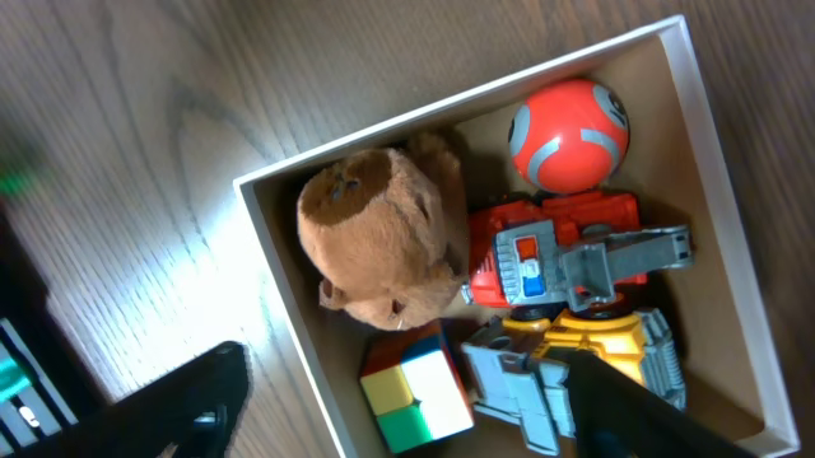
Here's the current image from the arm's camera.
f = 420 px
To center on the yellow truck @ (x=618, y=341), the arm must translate right.
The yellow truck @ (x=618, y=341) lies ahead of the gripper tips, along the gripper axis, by 8 centimetres.
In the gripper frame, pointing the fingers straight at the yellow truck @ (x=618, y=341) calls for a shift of 10 centimetres right and 6 centimetres down.
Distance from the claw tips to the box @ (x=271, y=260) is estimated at 10 centimetres.
